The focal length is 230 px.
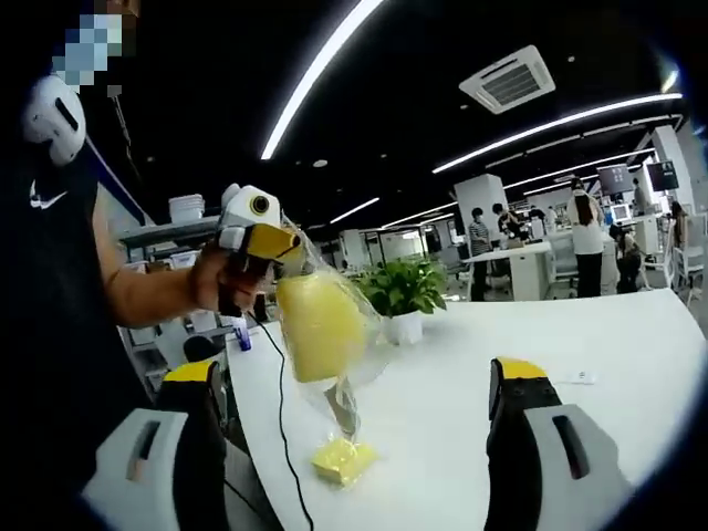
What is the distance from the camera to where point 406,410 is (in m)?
0.441

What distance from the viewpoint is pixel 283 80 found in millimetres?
1580

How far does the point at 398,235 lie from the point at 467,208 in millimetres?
1910

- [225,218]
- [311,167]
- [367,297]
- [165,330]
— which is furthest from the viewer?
[311,167]

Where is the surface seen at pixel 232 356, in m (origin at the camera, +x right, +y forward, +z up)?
(-0.627, 0.999, -0.494)

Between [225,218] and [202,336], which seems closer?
[225,218]

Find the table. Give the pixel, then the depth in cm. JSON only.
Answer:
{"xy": [443, 399], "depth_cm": 44.4}

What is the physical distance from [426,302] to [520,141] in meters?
4.564

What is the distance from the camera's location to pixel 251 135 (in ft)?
7.587

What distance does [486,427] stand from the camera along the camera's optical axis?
0.303 metres

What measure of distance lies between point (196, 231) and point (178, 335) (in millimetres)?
1301

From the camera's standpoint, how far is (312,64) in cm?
137.6

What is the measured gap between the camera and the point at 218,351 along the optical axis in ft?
4.356

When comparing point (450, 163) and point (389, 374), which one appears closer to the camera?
point (389, 374)

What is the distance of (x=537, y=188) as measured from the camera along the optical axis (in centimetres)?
471.3

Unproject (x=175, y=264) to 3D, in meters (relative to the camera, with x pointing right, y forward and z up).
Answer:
(-1.754, 1.771, -0.046)

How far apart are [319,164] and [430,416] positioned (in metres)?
3.687

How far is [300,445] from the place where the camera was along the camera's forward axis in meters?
0.367
